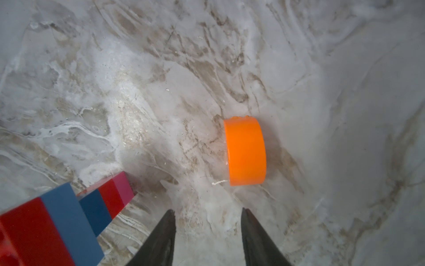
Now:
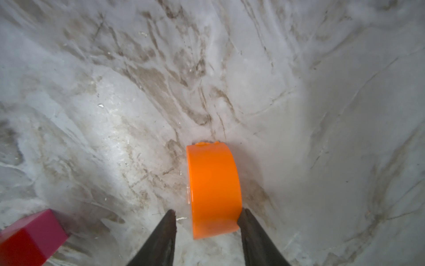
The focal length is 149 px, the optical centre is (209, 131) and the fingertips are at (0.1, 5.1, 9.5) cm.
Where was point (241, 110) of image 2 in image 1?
[271, 90]
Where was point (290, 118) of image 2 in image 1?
[311, 95]
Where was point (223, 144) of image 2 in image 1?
[252, 118]
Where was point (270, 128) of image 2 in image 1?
[295, 103]
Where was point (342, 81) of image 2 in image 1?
[352, 64]
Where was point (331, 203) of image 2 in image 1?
[352, 169]
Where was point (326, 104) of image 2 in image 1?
[341, 82]
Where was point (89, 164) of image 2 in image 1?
[155, 135]
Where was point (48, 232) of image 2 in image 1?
[120, 191]
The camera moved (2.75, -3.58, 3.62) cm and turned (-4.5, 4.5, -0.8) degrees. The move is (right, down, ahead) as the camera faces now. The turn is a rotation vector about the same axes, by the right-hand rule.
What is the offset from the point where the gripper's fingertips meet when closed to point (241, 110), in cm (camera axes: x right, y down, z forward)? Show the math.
In image 1: (271, 90)
Lens distortion: small
Without the rotation = (271, 90) rotated by (4.5, -4.5, 0.8) degrees = (260, 79)
Shift in y = 79 − 110 = -31 px
Pixels from centre = 79 − 131 = -52 px
Depth = (focal length × move down − pixels from centre × move ahead) / shift = (149 × (-3.58) − (-52) × 3.62) / (-31) = (-533.42 − (-188.24)) / (-31) = -345.18 / (-31) = 11.1 cm
Right of the camera = (x − centre x) × depth / focal length = (241 − 209) × 11.1 / 149 = 2.4 cm
Down from the camera = (y − centre y) × depth / focal length = (110 − 131) × 11.1 / 149 = -1.6 cm
From the fingertips = (right, down, depth) − fingertips = (2.4, -1.6, 11.1) − (0.1, 5.1, 9.5) = (2.3, -6.7, 1.6) cm
If I closed now, would that point be between the fingertips? no
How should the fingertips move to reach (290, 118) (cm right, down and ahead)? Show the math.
In image 1: (311, 95)
Lens distortion: small
Without the rotation = (311, 95) rotated by (4.5, -4.5, 0.8) degrees = (297, 86)
Shift in y = 86 − 118 = -32 px
Pixels from centre = 86 − 131 = -45 px
Depth = (focal length × move down − pixels from centre × move ahead) / shift = (149 × (-3.58) − (-45) × 3.62) / (-32) = (-533.42 − (-162.9)) / (-32) = -370.52 / (-32) = 11.6 cm
Right of the camera = (x − centre x) × depth / focal length = (290 − 209) × 11.6 / 149 = 6.3 cm
Down from the camera = (y − centre y) × depth / focal length = (118 − 131) × 11.6 / 149 = -1.0 cm
From the fingertips = (right, down, depth) − fingertips = (6.3, -1.0, 11.6) − (0.1, 5.1, 9.5) = (6.2, -6.1, 2.1) cm
If I closed now, would that point be between the fingertips? no
